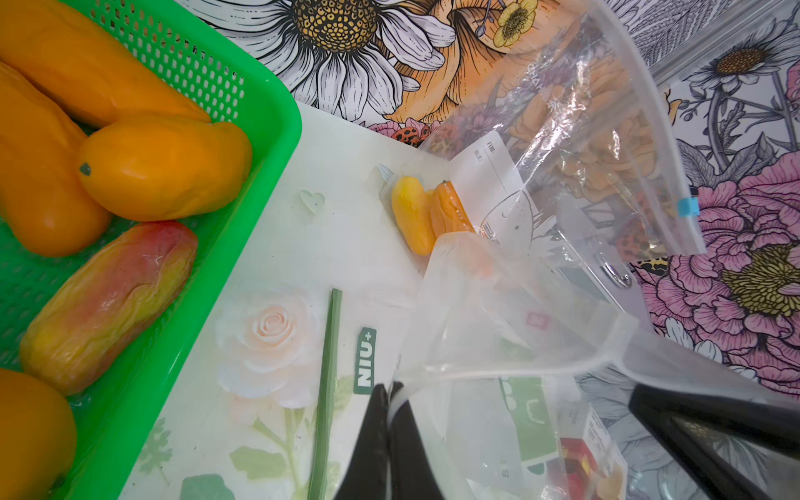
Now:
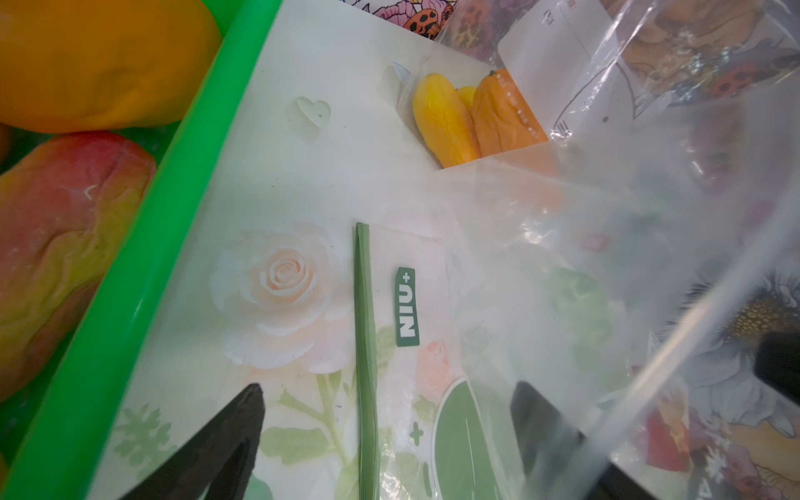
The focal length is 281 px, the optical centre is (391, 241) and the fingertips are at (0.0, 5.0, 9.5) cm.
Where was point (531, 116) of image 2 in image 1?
[465, 215]
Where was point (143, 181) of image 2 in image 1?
[189, 253]
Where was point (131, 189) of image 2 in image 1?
[181, 258]
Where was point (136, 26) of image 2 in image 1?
[205, 162]
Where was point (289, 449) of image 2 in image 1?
[254, 467]
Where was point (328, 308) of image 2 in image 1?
[301, 354]
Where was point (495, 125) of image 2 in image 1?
[442, 217]
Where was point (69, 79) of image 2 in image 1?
[164, 196]
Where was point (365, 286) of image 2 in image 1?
[332, 340]
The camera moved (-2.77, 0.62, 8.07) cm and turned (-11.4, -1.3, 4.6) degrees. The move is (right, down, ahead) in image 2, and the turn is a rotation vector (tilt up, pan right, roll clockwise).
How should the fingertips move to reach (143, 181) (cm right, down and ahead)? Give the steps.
Match in image 1: (189, 253)
Lens distortion: small
Corrected for the turn = (189, 253) rotated by (11.4, 1.3, -4.6) degrees = (197, 213)
Shift in x = 197 − 143 = 54 px
Pixels from centre = 197 − 391 = -194 px
Depth = (focal length × move right − pixels from centre × move ahead) ÷ shift = (281 × (-2.77) − (-194) × 8.07) ÷ 54 = (-778.37 − (-1565.58)) ÷ 54 = 787.21 ÷ 54 = 14.6 cm
Right of the camera = (x − centre x) × depth ÷ focal length = (143 − 391) × 14.6 ÷ 281 = -12.9 cm
Down from the camera = (y − centre y) × depth ÷ focal length = (181 − 241) × 14.6 ÷ 281 = -3.1 cm
Offset = (right, down, depth) − fingertips = (-12.9, -3.1, 14.6) − (0.0, 5.0, 9.5) = (-12.9, -8.1, 5.1) cm
Between the fingers? no
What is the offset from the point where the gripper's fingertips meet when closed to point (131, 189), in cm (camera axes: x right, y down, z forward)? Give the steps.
Match in image 1: (181, 258)
Lens distortion: small
Corrected for the turn = (181, 258) rotated by (11.4, 1.3, -4.6) degrees = (190, 218)
Shift in x = 190 − 131 = 59 px
Pixels from centre = 190 − 391 = -201 px
Depth = (focal length × move right − pixels from centre × move ahead) ÷ shift = (281 × (-2.77) − (-201) × 8.07) ÷ 59 = (-778.37 − (-1622.07)) ÷ 59 = 843.7 ÷ 59 = 14.3 cm
Right of the camera = (x − centre x) × depth ÷ focal length = (131 − 391) × 14.3 ÷ 281 = -13.2 cm
Down from the camera = (y − centre y) × depth ÷ focal length = (189 − 241) × 14.3 ÷ 281 = -2.6 cm
Offset = (right, down, depth) − fingertips = (-13.2, -2.6, 14.3) − (0.0, 5.0, 9.5) = (-13.2, -7.6, 4.8) cm
Between the fingers? no
